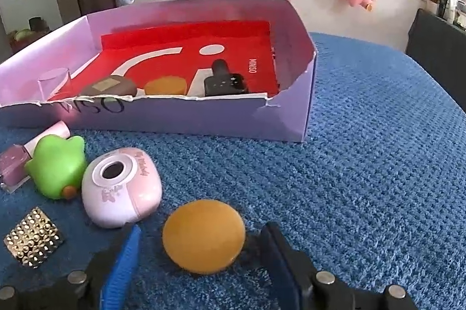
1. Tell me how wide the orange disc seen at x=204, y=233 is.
Close to 3.7 centimetres.
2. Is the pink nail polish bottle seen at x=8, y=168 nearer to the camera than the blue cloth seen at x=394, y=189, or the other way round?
The nearer one is the blue cloth.
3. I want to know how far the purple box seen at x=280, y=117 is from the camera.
Around 16.0 centimetres.
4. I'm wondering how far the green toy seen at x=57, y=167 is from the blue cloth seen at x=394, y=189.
I'd say 21.5 centimetres.
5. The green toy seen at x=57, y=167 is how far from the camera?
Somewhere near 14.2 centimetres.
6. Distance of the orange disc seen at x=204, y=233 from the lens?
I'd estimate 11.0 centimetres.
